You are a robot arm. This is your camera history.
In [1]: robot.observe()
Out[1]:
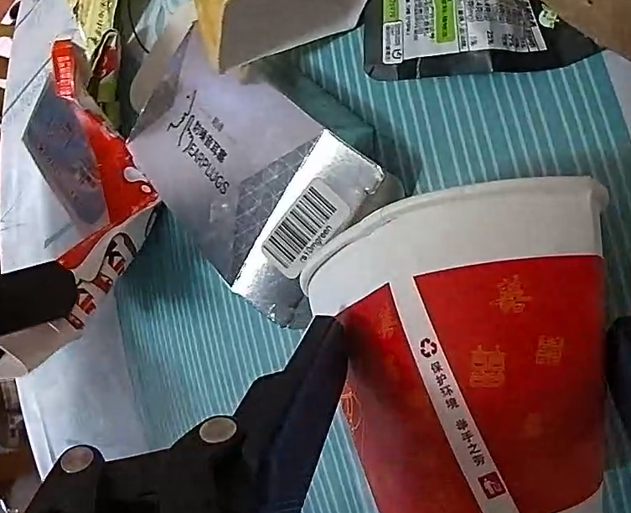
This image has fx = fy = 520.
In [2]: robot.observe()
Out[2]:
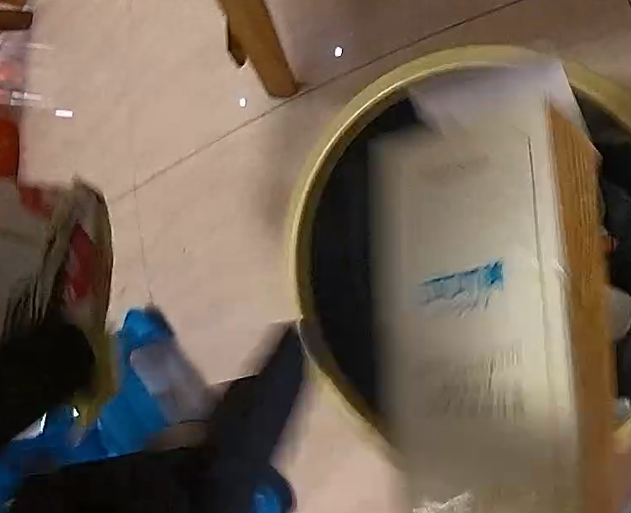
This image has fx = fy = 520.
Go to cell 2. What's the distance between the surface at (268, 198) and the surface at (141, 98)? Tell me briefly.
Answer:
About 0.369 m apart.
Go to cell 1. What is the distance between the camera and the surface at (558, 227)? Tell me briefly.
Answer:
I'd say 0.084 m.
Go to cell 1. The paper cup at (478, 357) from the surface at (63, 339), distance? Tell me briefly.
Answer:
roughly 0.144 m
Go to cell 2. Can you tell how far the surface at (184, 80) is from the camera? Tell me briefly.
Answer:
It's 0.780 m away.
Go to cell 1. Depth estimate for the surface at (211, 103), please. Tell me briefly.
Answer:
Close to 0.161 m.
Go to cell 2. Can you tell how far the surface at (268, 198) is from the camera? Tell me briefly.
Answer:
0.675 m or so.
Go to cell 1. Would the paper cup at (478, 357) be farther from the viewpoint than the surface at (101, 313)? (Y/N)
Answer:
N.
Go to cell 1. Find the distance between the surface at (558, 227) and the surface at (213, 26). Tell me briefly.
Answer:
I'd say 0.106 m.
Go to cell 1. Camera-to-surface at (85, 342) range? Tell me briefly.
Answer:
It's roughly 0.250 m from the lens.
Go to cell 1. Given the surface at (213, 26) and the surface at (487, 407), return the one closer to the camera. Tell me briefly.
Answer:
Looks like the surface at (487, 407).
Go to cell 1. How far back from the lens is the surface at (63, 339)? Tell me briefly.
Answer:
Estimated at 0.167 m.
